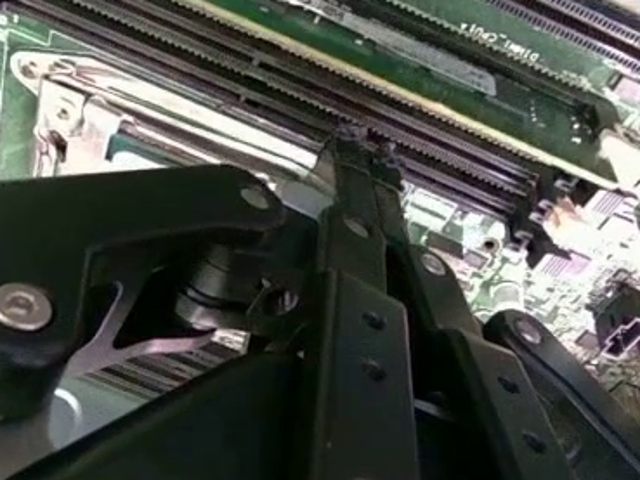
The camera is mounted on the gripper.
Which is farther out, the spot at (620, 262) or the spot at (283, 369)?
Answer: The spot at (620, 262)
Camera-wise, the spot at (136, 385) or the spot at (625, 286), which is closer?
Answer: The spot at (625, 286)
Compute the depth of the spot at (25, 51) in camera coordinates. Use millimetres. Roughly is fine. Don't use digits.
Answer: One hundred sixty-six millimetres
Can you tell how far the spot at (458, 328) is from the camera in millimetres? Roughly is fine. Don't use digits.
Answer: One hundred nine millimetres
